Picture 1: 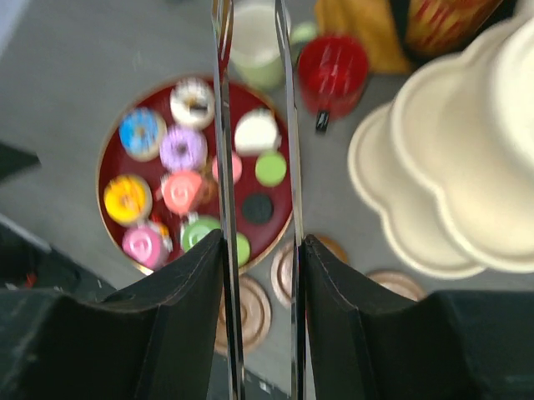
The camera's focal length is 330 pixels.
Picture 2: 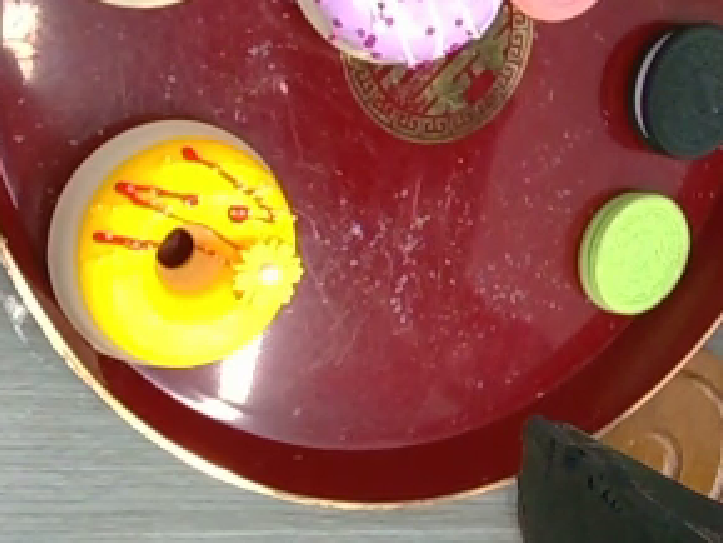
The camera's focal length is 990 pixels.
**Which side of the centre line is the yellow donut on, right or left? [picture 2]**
left

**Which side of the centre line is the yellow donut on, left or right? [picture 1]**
left

